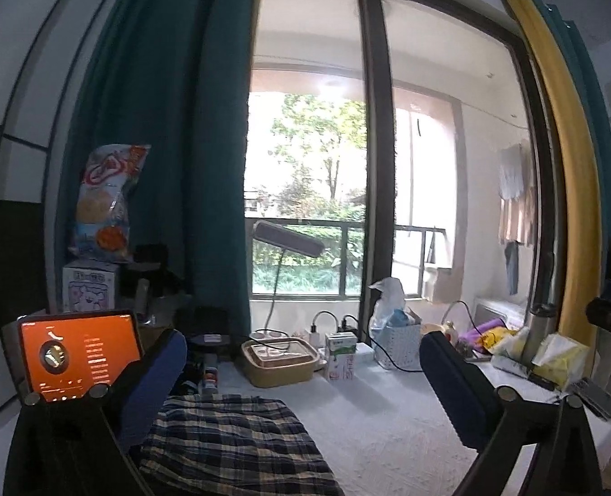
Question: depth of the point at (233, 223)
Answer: Depth: 57.4 centimeters.

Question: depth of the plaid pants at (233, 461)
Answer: Depth: 25.6 centimeters.

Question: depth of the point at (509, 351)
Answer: Depth: 52.7 centimeters.

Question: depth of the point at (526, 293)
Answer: Depth: 158.9 centimeters.

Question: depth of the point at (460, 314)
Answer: Depth: 226.4 centimeters.

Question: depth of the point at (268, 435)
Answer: Depth: 32.9 centimeters.

